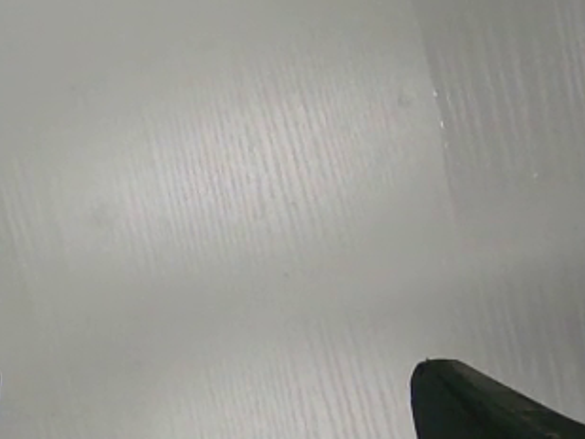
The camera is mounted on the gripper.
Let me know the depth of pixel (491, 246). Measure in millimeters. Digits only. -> 318
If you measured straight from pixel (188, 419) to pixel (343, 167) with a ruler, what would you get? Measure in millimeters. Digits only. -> 140
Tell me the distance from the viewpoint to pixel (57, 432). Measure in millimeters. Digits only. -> 366
